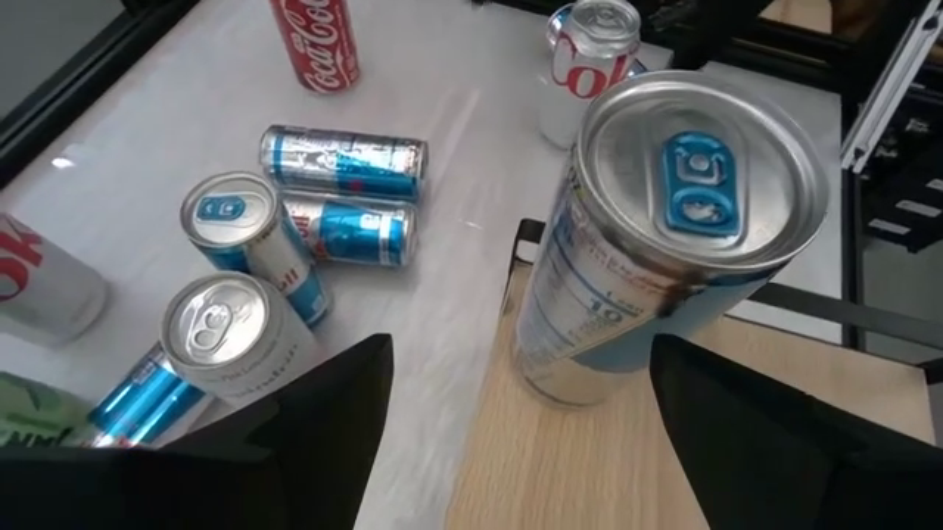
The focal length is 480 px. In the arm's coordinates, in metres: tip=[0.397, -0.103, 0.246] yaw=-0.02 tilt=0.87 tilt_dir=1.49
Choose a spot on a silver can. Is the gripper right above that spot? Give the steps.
Silver can: at (647, 252)
Going straight down, the gripper lands at: (482, 436)
Offset right in the image: about 0.022 m
Offset up in the image: about 0.012 m
Image right, in the arm's axes = (cos(yaw), sin(yaw)) = (cos(-0.02), sin(-0.02)) = (1.000, -0.020)
Image up, in the arm's axes = (-sin(yaw), cos(yaw)) = (0.020, 1.000)
Move = offset right * image right + offset up * image up = 0.022 * (1.000, -0.020) + 0.012 * (0.020, 1.000) = (0.022, 0.012) m
Target = tip + move = (0.397, -0.103) + (0.022, 0.012) = (0.419, -0.091) m
Length of the move = sqrt(0.022^2 + 0.012^2) = 0.025 m
Lined up (within 0.02 m)? 0.025 >= 0.02, so no
